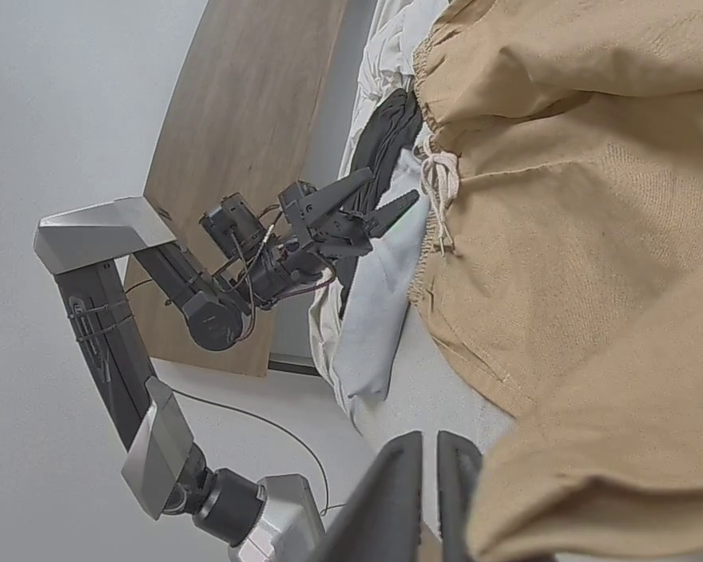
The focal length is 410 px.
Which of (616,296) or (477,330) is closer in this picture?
(616,296)

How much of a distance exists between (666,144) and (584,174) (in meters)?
0.054

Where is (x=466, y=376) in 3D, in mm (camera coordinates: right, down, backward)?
(86, 74, -307)

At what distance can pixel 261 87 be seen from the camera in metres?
1.042

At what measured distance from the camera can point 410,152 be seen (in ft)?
1.619

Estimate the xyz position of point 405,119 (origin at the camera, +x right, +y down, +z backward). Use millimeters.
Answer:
(70, -219, -530)

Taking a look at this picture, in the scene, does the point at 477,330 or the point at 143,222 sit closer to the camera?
the point at 477,330

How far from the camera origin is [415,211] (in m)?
0.486

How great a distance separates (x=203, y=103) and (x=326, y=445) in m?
1.012

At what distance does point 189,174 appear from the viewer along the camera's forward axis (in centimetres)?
102.8

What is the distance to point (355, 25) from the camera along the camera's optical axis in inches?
43.42

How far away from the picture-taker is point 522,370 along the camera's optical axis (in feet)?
0.840

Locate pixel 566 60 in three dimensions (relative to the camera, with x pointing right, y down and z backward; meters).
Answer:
(0.106, -0.110, -0.169)

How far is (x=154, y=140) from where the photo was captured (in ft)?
3.522

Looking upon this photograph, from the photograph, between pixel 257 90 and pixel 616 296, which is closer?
pixel 616 296

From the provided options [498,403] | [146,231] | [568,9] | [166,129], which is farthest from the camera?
[166,129]

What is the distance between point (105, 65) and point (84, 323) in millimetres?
998

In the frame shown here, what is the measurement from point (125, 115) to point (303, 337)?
795 mm

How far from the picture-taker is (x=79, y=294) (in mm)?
423

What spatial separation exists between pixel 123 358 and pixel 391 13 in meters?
0.842

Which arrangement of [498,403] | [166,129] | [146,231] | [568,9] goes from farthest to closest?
1. [166,129]
2. [146,231]
3. [498,403]
4. [568,9]

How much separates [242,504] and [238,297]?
0.833 feet

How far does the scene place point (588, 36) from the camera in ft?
0.509
